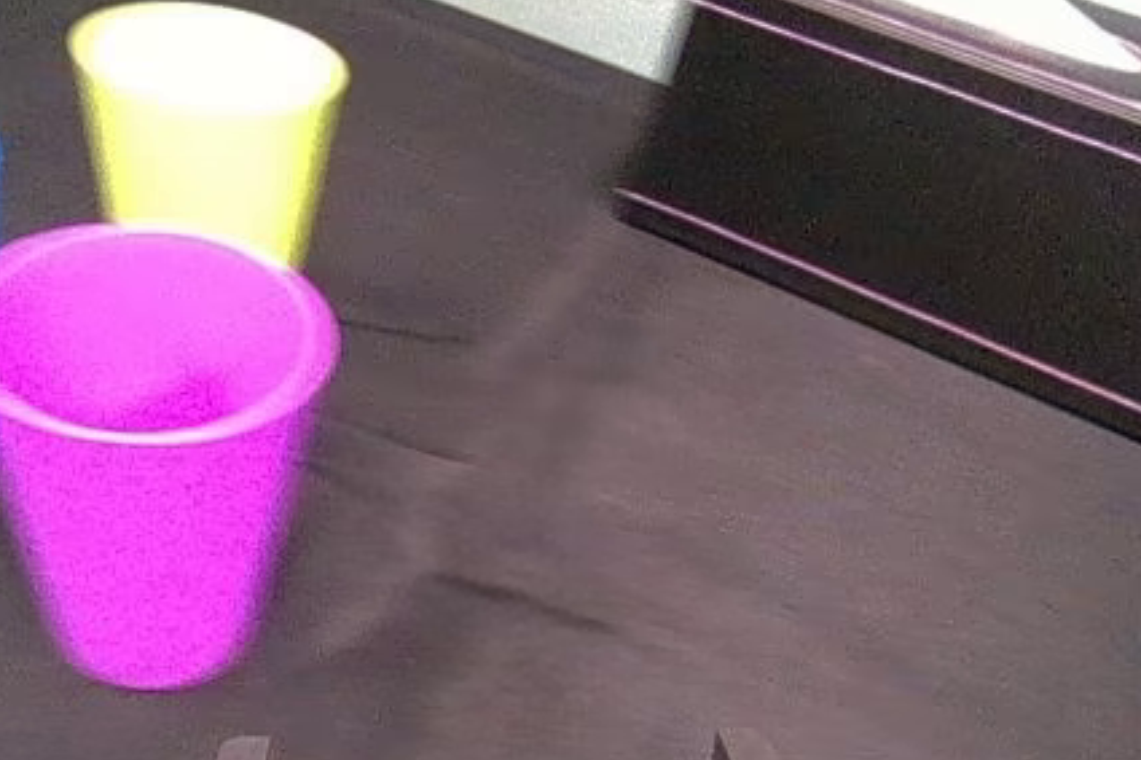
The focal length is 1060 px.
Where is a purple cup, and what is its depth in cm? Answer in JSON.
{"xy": [138, 369], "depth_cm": 22.2}
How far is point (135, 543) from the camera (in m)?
0.183
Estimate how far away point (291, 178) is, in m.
0.269
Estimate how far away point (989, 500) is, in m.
0.326
